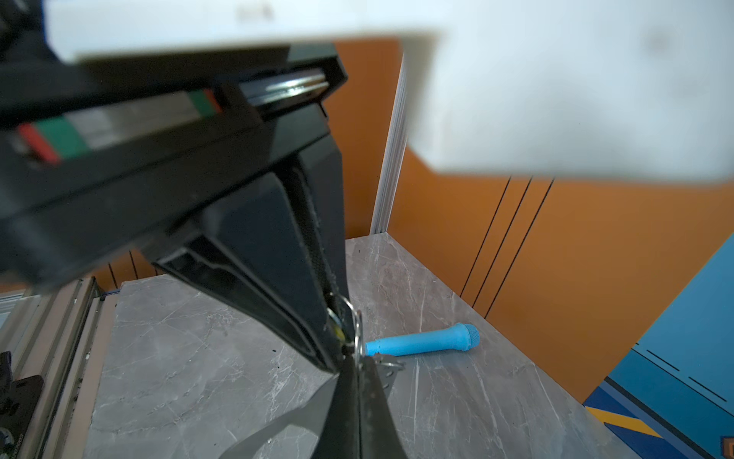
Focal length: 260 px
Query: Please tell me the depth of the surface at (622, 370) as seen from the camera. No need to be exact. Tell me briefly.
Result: The surface at (622, 370) is at a depth of 42 centimeters.
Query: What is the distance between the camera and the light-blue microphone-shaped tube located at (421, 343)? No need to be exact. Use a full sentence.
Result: Seen from the camera, the light-blue microphone-shaped tube located at (421, 343) lies at a depth of 49 centimeters.
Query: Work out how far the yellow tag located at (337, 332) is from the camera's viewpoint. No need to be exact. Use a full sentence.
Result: From the viewpoint of this photo, the yellow tag located at (337, 332) is 9 centimeters away.
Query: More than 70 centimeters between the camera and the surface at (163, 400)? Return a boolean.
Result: False
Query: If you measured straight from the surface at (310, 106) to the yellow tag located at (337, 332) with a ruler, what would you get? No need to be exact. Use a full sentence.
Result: The yellow tag located at (337, 332) lies at a distance from the surface at (310, 106) of about 7 centimeters.
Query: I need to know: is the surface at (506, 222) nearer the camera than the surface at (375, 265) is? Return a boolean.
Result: True
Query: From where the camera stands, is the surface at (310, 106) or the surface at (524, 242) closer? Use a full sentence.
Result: Comparing the surface at (310, 106) with the surface at (524, 242), the nearer to the camera is the surface at (310, 106).
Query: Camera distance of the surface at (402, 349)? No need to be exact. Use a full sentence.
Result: The surface at (402, 349) lies at roughly 48 centimeters from the camera.
